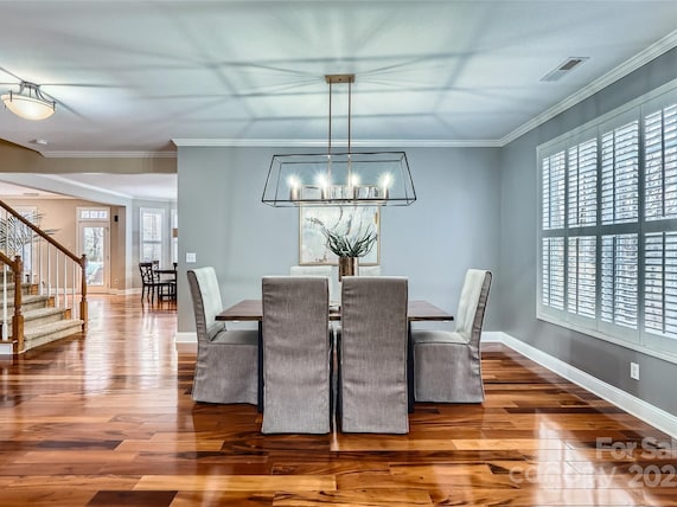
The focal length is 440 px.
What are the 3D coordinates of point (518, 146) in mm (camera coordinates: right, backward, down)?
(2015, -4958, -1199)

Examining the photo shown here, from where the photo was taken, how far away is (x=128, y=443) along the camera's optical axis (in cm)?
260

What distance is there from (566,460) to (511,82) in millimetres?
2709

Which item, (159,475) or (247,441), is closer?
(159,475)

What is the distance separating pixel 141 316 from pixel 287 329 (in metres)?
5.95

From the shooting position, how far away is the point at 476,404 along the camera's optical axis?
331 cm

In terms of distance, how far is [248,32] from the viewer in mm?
2692

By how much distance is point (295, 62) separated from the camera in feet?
10.2

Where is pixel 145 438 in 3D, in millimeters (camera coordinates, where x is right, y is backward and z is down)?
(-1160, -2666, 1114)

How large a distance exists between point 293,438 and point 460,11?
2.64 metres

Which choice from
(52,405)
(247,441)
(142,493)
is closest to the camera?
(142,493)

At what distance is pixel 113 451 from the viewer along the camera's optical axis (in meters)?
2.49

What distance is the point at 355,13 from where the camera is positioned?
97.6 inches

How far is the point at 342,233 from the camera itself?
534 centimetres

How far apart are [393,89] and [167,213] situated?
9.95m

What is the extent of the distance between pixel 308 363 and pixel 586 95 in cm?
313

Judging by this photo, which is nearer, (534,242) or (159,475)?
(159,475)

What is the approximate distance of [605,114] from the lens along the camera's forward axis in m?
3.41

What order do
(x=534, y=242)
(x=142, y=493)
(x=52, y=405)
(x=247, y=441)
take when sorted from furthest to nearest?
(x=534, y=242)
(x=52, y=405)
(x=247, y=441)
(x=142, y=493)

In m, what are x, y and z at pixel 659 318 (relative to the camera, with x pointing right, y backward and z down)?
(2.02, -2.78, 0.41)

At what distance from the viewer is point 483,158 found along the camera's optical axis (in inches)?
213

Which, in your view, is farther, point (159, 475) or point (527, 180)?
point (527, 180)

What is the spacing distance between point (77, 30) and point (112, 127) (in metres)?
2.29
